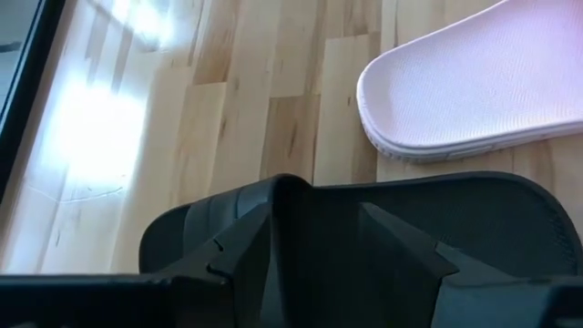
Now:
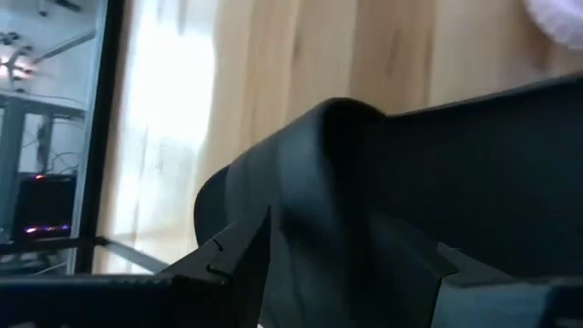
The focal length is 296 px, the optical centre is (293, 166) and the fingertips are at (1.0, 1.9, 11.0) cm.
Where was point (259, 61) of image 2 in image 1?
[190, 130]
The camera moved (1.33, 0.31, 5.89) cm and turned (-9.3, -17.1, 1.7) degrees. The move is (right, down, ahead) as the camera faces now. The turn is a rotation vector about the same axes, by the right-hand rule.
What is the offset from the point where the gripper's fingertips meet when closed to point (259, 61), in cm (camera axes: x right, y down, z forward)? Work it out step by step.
In image 1: (190, 130)
Lens distortion: small
Without the rotation = (190, 130) rotated by (9.3, 17.1, -1.7) degrees = (279, 85)
Parallax in y = 85 − 61 = 24 px
Pixels from centre = 85 − 166 = -81 px
Depth = (focal length × move down − pixels from centre × move ahead) / parallax = (296 × 0.31 − (-81) × 5.89) / 24 = (91.76 − (-477.09)) / 24 = 568.85 / 24 = 23.7 cm
Right of the camera = (x − centre x) × depth / focal length = (259 − 293) × 23.7 / 296 = -2.7 cm
Down from the camera = (y − centre y) × depth / focal length = (61 − 166) × 23.7 / 296 = -8.4 cm
Offset = (right, down, depth) − fingertips = (-2.7, -8.4, 23.7) − (1.0, 1.9, 11.0) = (-3.7, -10.3, 12.7) cm
If I closed now, would that point be between the fingertips? no
